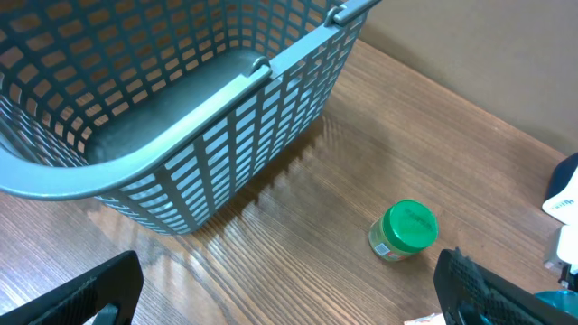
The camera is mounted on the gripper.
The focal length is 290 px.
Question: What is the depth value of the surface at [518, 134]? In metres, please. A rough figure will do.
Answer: Looks like 0.60 metres.

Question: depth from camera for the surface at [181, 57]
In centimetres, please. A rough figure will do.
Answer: Approximately 52 centimetres.

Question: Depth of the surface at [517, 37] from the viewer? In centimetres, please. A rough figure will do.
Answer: 51 centimetres.

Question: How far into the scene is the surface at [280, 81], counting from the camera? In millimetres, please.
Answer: 275 millimetres from the camera.

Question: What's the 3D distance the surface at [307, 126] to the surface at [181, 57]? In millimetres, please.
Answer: Looks like 258 millimetres.

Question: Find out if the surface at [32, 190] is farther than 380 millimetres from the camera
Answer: no

